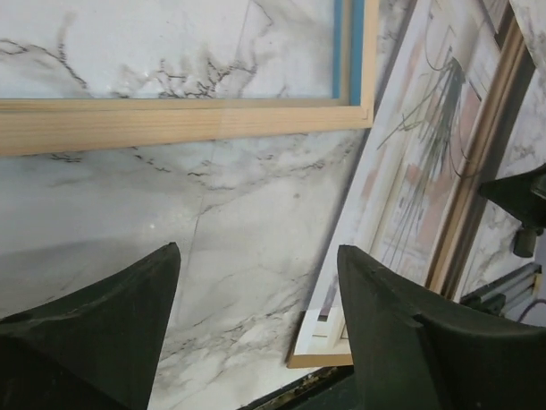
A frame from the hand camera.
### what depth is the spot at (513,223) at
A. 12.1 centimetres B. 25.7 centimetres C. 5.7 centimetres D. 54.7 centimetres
D

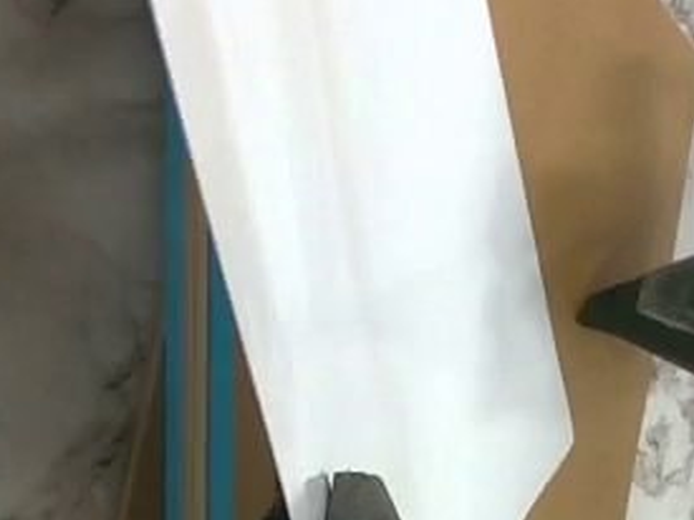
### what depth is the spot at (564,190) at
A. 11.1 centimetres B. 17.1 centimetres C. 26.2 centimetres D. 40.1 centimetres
D

